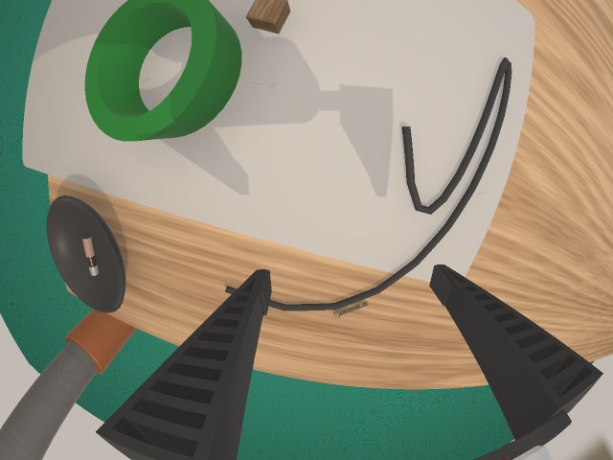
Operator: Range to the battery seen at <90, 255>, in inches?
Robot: 7.6
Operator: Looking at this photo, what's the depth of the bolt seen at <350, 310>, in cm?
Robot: 20.4
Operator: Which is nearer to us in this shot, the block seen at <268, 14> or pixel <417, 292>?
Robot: block seen at <268, 14>
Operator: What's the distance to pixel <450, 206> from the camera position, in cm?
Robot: 17.2
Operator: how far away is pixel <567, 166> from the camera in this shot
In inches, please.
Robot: 5.8
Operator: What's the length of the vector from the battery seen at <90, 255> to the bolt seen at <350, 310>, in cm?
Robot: 26.6
